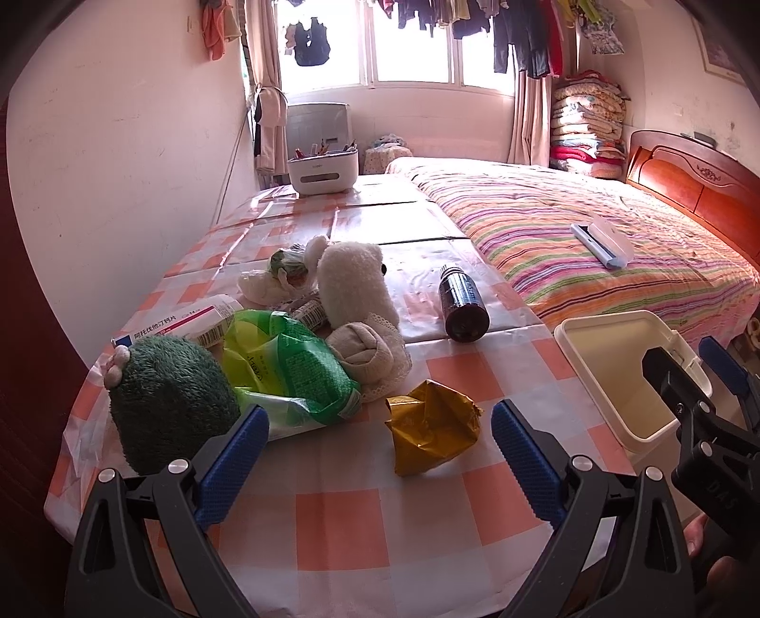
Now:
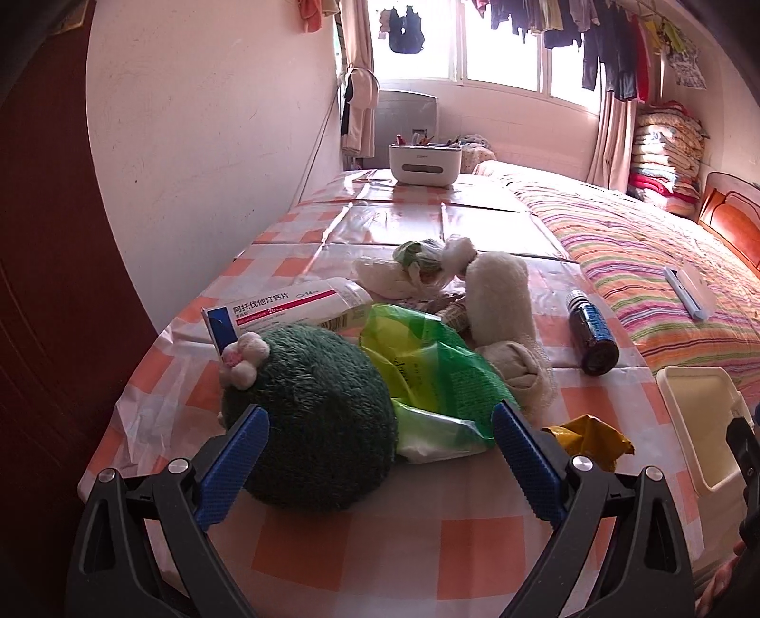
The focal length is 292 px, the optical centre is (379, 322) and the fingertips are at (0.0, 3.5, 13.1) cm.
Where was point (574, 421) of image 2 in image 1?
[416, 389]
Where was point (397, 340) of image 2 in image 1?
[250, 338]
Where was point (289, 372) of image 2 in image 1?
[139, 369]
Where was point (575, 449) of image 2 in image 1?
[416, 417]
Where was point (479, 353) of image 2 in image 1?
[322, 338]
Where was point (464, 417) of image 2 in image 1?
[301, 396]
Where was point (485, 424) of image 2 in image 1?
[318, 400]
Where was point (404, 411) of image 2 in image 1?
[245, 396]
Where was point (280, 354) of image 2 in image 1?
[135, 357]
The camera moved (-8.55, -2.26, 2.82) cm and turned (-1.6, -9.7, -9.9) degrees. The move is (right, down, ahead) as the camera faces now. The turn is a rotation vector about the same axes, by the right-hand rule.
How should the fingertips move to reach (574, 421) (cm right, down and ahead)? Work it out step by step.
Match in image 1: (416, 389)
Lens distortion: too large to triangulate
Depth by eye ≈ 16.1 cm
Right of the camera ≈ 13.4 cm
Down from the camera ≈ 6.8 cm
From the fingertips = (right, down, depth) − fingertips = (13.4, 6.8, 16.1) − (0.0, 3.5, 13.1) = (13.4, 3.3, 3.0) cm
Between the fingers? no
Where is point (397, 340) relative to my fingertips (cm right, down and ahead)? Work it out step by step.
Match in image 1: (250, 338)
Lens distortion: too large to triangulate
Depth by eye ≈ 22.4 cm
Right of the camera = (x − centre x) × depth ÷ focal length = (397 − 379) × 22.4 ÷ 292 = 1.4 cm
Down from the camera = (y − centre y) × depth ÷ focal length = (340 − 322) × 22.4 ÷ 292 = 1.4 cm
From the fingertips = (right, down, depth) − fingertips = (1.4, 1.4, 22.4) − (0.0, 3.5, 13.1) = (1.4, -2.1, 9.3) cm
Between the fingers? no
